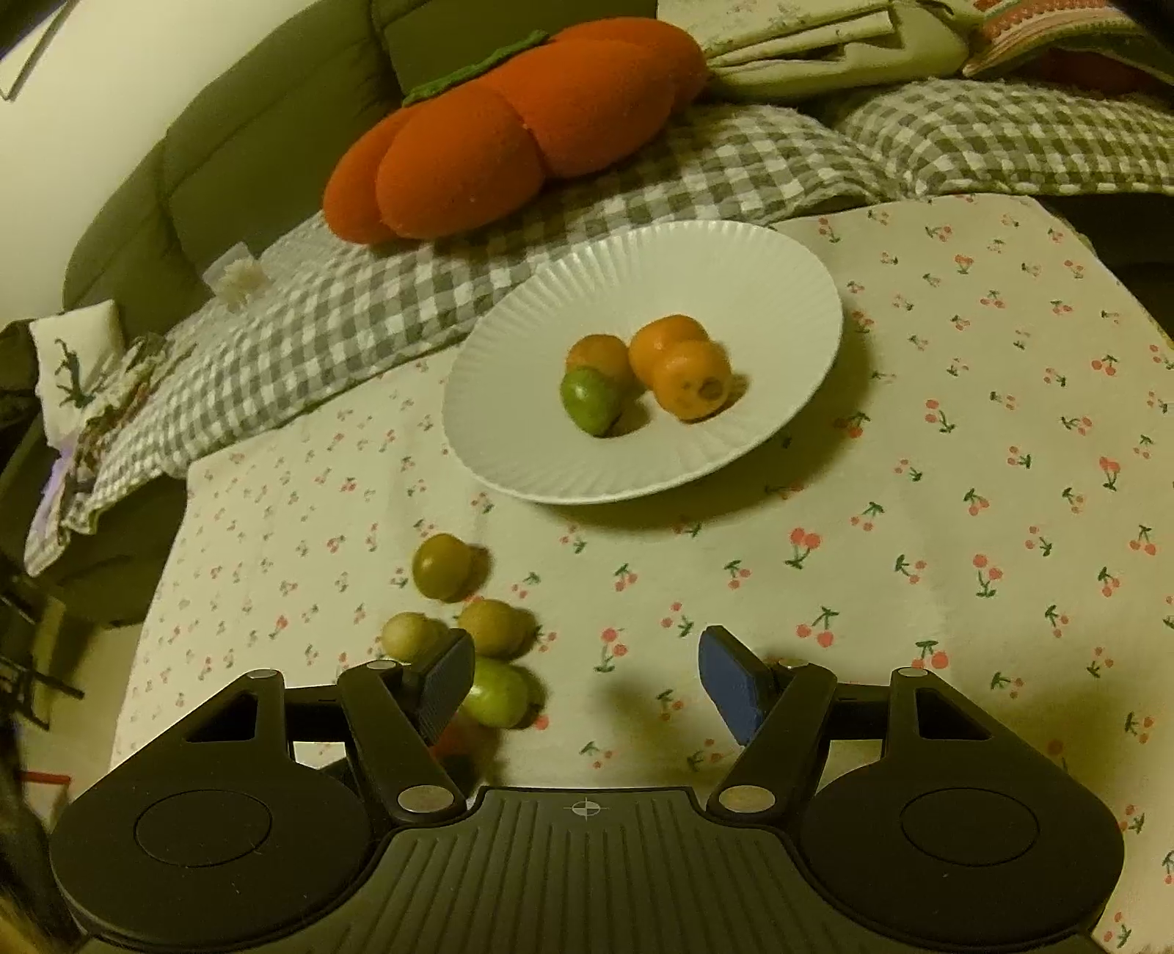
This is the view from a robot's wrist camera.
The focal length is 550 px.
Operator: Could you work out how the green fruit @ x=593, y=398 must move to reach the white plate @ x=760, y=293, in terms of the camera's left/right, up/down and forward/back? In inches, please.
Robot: 3.5 in to the right / 2.5 in up / 0.5 in forward
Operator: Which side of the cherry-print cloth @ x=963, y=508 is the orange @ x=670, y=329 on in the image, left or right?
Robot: left
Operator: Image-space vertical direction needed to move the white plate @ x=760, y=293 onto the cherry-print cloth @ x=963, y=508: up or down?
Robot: down
